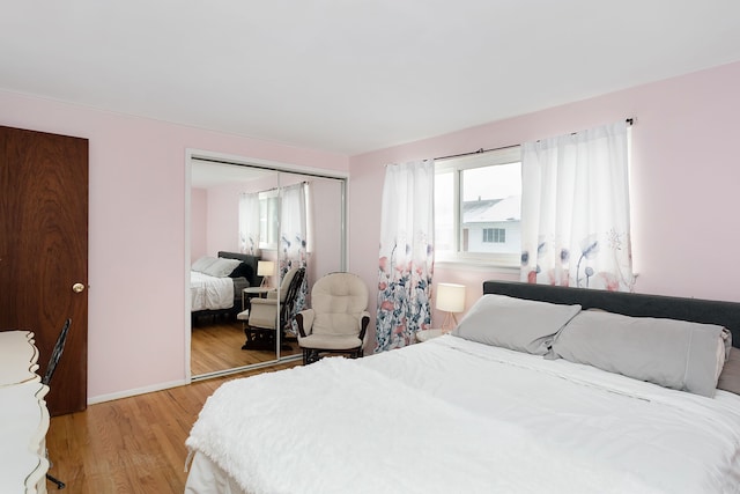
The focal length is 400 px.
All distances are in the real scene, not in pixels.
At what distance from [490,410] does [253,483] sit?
40.8 inches

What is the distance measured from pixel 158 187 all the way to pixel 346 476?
3229 millimetres

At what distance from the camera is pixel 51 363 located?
217cm

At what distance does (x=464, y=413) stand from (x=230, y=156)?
3.33 m

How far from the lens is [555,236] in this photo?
122 inches

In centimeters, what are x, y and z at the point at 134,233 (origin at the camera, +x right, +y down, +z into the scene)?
(-204, -12, 350)

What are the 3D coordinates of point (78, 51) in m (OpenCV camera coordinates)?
(-1.67, -1.11, 2.30)

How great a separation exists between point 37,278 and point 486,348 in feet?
10.8

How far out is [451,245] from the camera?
13.1 feet

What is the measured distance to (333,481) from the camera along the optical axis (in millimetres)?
1232

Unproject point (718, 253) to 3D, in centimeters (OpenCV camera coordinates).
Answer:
(207, 4, 240)

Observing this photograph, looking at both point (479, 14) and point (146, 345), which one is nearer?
point (479, 14)

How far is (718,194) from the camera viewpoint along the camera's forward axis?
239 cm

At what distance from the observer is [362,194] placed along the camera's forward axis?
4.83m

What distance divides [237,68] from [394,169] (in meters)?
2.14

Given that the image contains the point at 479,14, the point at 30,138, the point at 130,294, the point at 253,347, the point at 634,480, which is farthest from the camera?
the point at 253,347

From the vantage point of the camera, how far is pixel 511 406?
1.84 m

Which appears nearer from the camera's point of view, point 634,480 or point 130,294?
point 634,480

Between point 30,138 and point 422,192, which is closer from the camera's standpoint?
point 30,138

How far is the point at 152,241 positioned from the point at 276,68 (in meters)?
2.03

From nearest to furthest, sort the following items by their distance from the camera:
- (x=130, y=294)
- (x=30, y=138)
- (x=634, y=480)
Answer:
(x=634, y=480)
(x=30, y=138)
(x=130, y=294)

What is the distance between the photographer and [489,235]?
3.69 m

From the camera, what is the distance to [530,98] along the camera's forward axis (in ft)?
9.80
